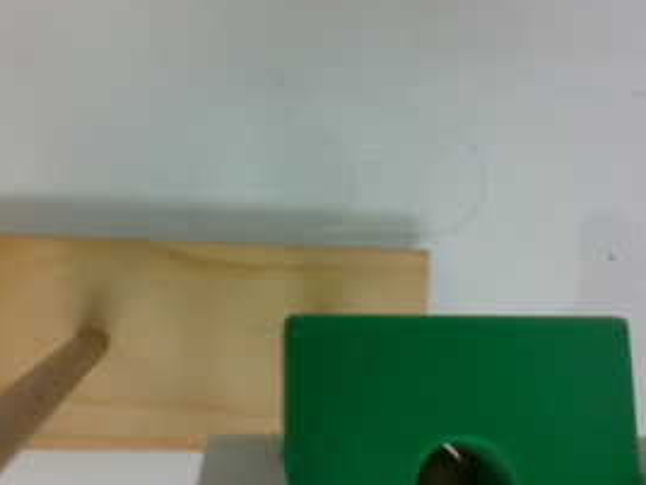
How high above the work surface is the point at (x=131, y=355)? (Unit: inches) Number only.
0.8
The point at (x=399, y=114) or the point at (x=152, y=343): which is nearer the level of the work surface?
point at (x=399, y=114)
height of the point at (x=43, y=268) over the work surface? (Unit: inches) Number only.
0.8
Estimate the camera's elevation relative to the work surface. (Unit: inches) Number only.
12.8
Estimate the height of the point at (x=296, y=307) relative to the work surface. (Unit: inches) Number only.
0.8
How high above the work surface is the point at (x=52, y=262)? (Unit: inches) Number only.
0.8
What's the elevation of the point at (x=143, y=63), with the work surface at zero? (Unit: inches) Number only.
0.0
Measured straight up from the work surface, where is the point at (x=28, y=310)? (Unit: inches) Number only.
0.8
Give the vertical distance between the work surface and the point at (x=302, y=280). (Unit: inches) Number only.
0.8
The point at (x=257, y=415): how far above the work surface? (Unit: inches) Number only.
0.8
